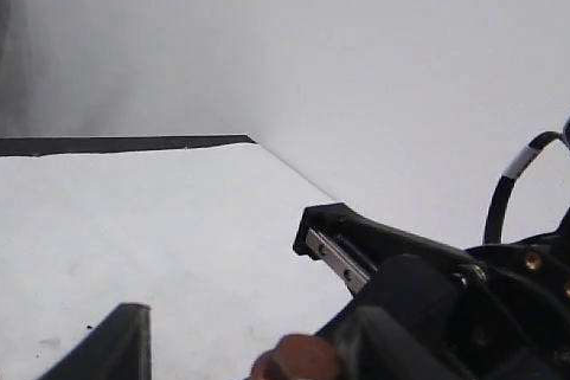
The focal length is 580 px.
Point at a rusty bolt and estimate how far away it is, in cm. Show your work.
Location: (303, 369)
Opposite edges: (266, 367), (339, 374)
Span in the image = √((339 - 266)² + (374 - 367)²) = 73 px
Real span ≈ 1.4 cm
Distance from the camera = focal length × real span / span in the image = 580 × 1.4 / 73 = 11.1 cm
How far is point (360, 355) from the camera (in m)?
0.112
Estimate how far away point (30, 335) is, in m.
0.400
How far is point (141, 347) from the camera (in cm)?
11.2
